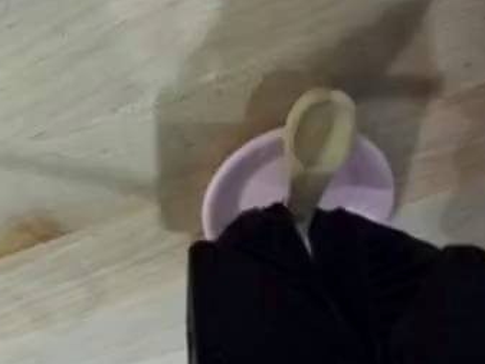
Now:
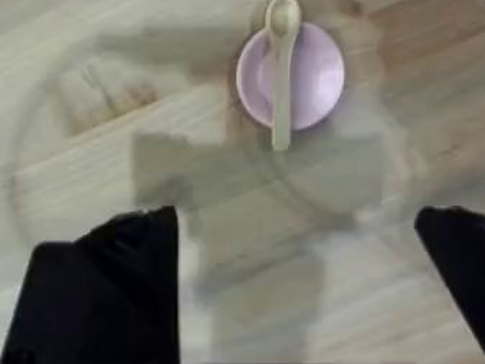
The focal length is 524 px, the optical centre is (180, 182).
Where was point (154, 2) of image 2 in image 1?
[43, 76]
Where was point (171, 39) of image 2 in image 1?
[84, 142]
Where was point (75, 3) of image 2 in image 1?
out of view
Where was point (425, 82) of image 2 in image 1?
out of view
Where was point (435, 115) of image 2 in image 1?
out of view
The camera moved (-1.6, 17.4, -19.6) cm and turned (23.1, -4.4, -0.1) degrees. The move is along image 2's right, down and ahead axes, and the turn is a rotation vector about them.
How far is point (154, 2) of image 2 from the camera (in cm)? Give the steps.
Same point in image 1: (43, 76)
Lens distortion: small
Corrected for the turn = (43, 76) rotated by (-23.1, 4.4, 0.1) degrees = (86, 290)
Disparity in y = 290 - 2 = 288 px
Pixels from centre = 290 - 182 = 108 px
Depth = (focal length * move down - pixels from centre * move ahead) / disparity = (524 * 17.4 - 108 * (-19.6)) / 288 = (9117.6 - (-2116.8)) / 288 = 11234.4 / 288 = 39.0 cm
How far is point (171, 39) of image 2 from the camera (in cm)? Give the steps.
Same point in image 1: (84, 142)
Lens distortion: small
Corrected for the turn = (84, 142) rotated by (-23.1, 4.4, 0.1) degrees = (122, 359)
Disparity in y = 359 - 39 = 320 px
Pixels from centre = 359 - 182 = 177 px
Depth = (focal length * move down - pixels from centre * move ahead) / disparity = (524 * 17.4 - 177 * (-19.6)) / 320 = (9117.6 - (-3469.2)) / 320 = 12586.8 / 320 = 39.3 cm
